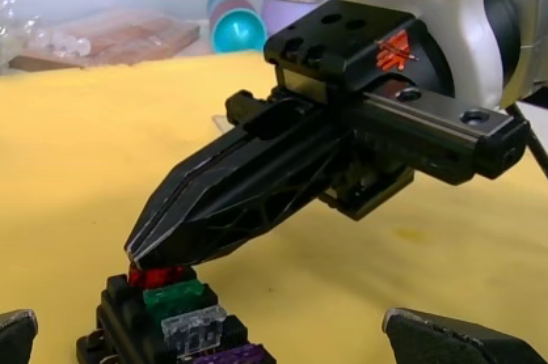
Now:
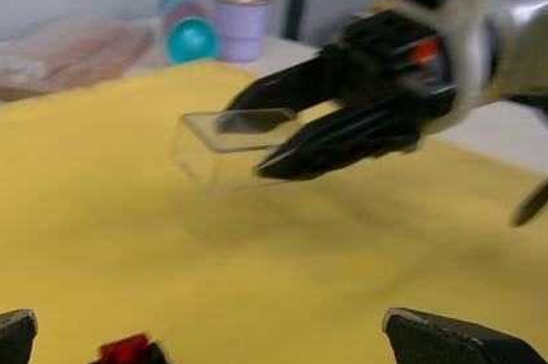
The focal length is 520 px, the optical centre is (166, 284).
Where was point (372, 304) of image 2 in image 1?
[423, 269]
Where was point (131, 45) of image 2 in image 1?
[176, 35]
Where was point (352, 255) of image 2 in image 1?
[400, 224]
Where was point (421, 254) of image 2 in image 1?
[476, 230]
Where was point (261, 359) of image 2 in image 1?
[301, 307]
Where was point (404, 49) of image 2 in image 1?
moved
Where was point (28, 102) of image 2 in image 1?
[70, 72]
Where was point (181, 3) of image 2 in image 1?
out of view
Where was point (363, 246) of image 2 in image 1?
[413, 217]
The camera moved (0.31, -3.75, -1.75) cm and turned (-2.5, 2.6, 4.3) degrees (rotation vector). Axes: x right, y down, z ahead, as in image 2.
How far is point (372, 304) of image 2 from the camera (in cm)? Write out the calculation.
In image 1: (423, 269)
Lens distortion: small
With the camera's turn undone = (423, 269) rotated by (2.5, -2.6, -4.3) degrees = (392, 229)
Disparity in y = 229 - 304 = -75 px
Pixels from centre = 229 - 284 = -55 px
Depth = (focal length × move down - pixels from centre × move ahead) / disparity = (520 × (-3.75) - (-55) × (-1.75)) / (-75) = (-1950 - 96.25) / (-75) = -2046.25 / (-75) = 27.3 cm
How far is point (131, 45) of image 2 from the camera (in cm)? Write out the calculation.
In image 1: (176, 35)
Lens distortion: small
With the camera's turn undone = (176, 35) rotated by (2.5, -2.6, -4.3) degrees = (132, 7)
Disparity in y = 7 - 45 = -38 px
Pixels from centre = 7 - 284 = -277 px
Depth = (focal length × move down - pixels from centre × move ahead) / disparity = (520 × (-3.75) - (-277) × (-1.75)) / (-38) = (-1950 - 484.75) / (-38) = -2434.75 / (-38) = 64.1 cm
